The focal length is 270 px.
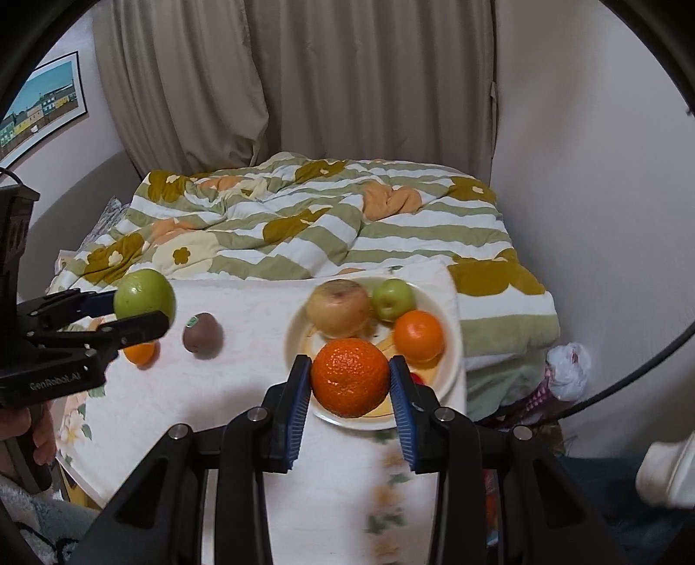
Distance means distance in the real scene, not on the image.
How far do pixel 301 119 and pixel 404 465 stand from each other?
4.694 ft

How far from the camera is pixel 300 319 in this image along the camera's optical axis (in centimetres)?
32.3

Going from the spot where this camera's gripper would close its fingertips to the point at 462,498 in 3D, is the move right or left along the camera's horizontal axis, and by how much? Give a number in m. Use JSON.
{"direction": "right", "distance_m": 0.024}

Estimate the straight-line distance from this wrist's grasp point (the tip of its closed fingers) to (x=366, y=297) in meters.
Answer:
0.172

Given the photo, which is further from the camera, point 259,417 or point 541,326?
point 541,326

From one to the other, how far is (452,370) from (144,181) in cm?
141.8

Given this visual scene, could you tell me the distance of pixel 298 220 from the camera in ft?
2.589

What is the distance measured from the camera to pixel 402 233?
0.780 m

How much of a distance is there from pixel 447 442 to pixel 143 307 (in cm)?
18.8

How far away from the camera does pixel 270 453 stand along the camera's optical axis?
6.3cm

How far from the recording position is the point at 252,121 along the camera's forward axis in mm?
1024

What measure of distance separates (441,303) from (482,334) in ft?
0.611

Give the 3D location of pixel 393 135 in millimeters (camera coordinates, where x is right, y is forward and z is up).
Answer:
(229, 1168, 822)

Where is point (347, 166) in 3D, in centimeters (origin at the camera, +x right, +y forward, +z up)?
(-0.3, 107.3, 57.2)

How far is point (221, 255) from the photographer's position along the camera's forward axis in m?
0.768

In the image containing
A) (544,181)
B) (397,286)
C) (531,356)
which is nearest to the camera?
(397,286)

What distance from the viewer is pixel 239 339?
1.120 feet

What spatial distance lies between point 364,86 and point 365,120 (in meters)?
0.191

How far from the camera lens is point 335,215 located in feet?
2.492

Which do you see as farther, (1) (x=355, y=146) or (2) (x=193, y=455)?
(1) (x=355, y=146)

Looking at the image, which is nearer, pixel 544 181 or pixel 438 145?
pixel 544 181

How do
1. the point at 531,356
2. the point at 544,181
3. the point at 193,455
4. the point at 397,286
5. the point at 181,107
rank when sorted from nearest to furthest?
1. the point at 193,455
2. the point at 397,286
3. the point at 531,356
4. the point at 544,181
5. the point at 181,107

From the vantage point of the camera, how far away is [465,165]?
48.15 inches

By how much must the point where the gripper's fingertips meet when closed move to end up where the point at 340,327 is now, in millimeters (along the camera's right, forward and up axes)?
(-9, 156, 4)

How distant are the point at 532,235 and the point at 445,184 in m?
0.389

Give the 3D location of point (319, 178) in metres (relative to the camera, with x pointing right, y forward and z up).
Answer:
(-0.122, 1.046, 0.502)

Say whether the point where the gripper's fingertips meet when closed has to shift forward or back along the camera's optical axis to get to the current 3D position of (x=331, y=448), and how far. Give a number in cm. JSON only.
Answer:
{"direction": "forward", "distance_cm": 11.4}
